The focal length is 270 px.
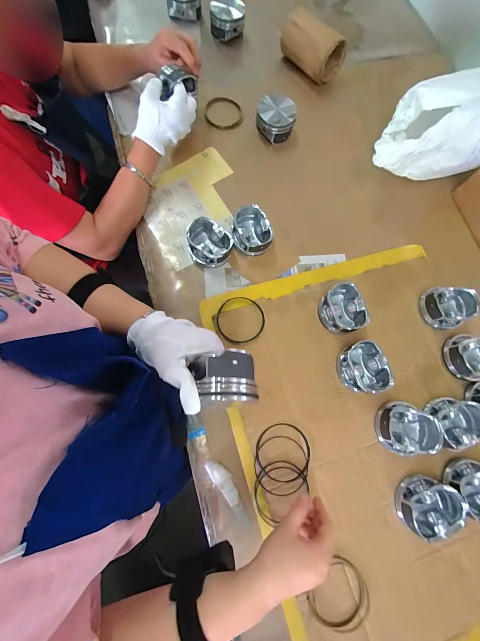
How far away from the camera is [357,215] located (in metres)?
0.708

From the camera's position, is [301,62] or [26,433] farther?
[301,62]

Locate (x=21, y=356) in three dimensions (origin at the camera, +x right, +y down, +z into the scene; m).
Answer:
(-0.153, 0.025, 0.192)

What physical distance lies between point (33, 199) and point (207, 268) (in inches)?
11.74

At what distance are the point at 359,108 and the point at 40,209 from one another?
748mm

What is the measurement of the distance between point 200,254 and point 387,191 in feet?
1.727

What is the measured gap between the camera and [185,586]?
0.292 m

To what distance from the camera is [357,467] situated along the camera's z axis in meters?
0.453

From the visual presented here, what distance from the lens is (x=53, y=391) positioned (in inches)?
7.79

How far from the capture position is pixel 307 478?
44.1 cm

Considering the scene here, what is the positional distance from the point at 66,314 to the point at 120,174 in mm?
371

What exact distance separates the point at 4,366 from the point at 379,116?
88.4 cm

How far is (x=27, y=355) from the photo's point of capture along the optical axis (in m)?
0.195

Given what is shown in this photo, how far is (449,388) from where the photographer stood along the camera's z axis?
19.52 inches

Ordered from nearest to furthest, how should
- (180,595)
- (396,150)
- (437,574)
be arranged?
(180,595), (437,574), (396,150)

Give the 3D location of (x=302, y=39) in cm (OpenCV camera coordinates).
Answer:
(13.9, -62.3, 60.6)

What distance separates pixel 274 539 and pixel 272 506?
0.130 metres

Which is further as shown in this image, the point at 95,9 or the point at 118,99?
the point at 95,9

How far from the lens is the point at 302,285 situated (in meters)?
0.539

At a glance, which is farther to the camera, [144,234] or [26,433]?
[144,234]

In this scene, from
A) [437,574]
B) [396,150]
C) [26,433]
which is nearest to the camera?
[26,433]

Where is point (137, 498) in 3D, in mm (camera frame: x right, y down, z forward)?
(-91, 158, 244)

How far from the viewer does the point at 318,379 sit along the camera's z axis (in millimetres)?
492
